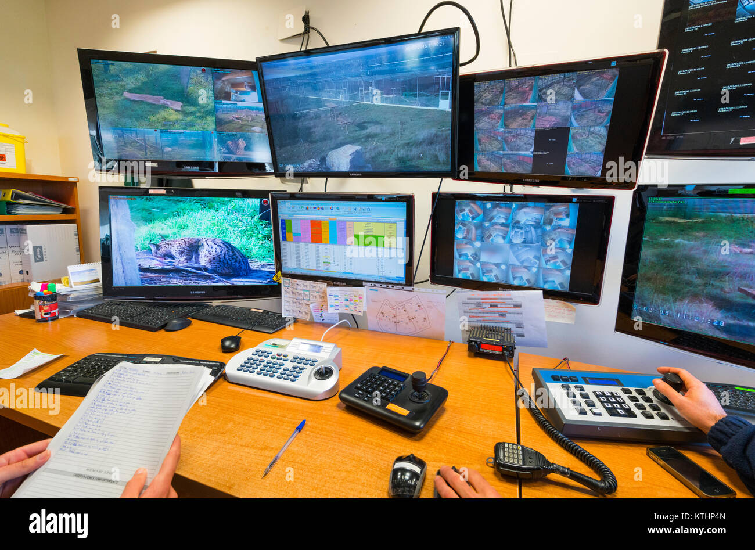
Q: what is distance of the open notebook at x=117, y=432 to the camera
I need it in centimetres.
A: ~65.2 centimetres
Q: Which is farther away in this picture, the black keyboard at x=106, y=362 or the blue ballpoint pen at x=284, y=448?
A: The black keyboard
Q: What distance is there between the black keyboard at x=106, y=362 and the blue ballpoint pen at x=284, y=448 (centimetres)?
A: ~51.0 centimetres
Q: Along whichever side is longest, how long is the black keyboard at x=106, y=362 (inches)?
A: ~15.5 inches
